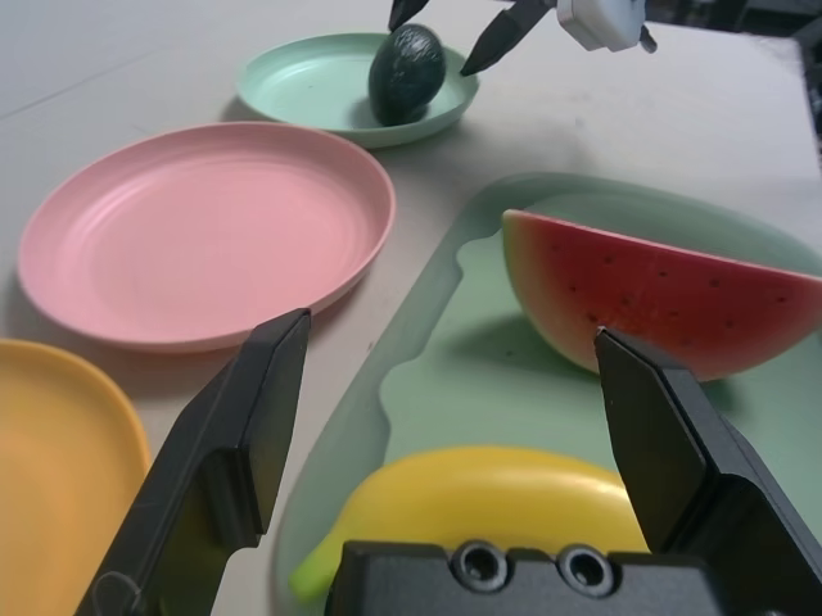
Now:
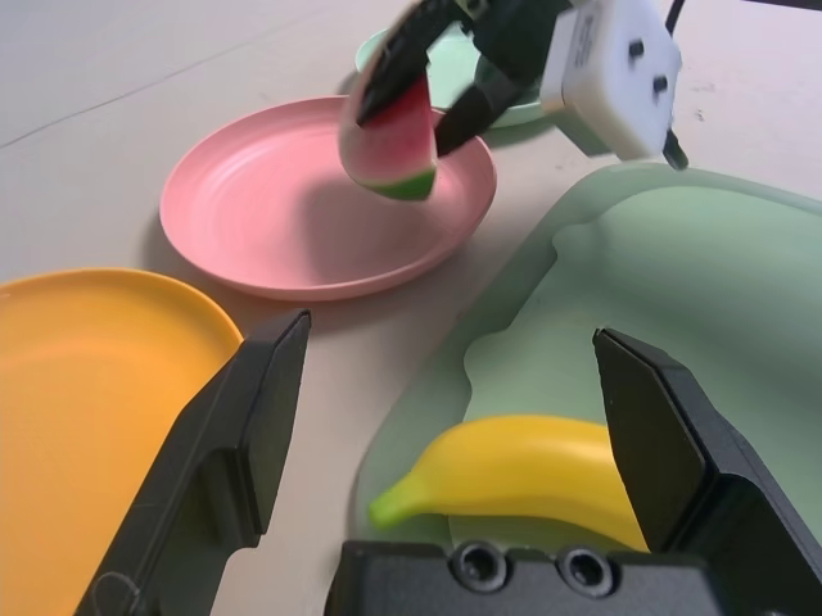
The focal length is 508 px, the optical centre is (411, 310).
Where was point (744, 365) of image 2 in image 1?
hidden
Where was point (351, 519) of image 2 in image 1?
[273, 592]
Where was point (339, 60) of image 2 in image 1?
[220, 86]
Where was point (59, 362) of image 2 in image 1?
out of view
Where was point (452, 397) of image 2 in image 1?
[369, 438]
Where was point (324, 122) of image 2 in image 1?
[207, 152]
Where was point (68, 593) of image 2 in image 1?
out of view
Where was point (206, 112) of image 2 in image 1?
[72, 148]
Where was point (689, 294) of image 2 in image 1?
hidden
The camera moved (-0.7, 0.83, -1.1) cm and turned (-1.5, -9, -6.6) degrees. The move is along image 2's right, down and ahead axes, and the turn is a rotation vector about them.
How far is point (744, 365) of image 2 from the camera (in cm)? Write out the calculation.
Match in image 1: hidden, so can't triangulate
Depth ≈ 22.3 cm
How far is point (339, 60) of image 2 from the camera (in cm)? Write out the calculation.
Match in image 1: (220, 86)
Lens distortion: small
With the camera's turn undone = (220, 86) rotated by (1.5, 9, 6.6) degrees = (331, 64)
Shift in x = 331 - 339 = -8 px, too small to triangulate
Depth ≈ 48.1 cm
